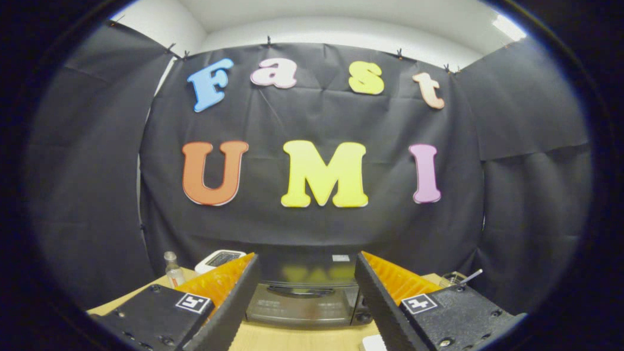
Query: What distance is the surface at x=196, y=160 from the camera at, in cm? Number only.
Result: 72.0
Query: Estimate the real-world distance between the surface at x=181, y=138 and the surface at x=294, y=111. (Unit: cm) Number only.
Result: 55.3
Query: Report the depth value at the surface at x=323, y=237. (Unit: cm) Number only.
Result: 69.7
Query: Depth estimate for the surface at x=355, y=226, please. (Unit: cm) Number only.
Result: 71.0
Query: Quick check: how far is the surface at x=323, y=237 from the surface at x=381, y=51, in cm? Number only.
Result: 122.6
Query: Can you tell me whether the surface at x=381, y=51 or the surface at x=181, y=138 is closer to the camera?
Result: surface at x=181, y=138
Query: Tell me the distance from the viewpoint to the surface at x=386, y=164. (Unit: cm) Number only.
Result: 76.3
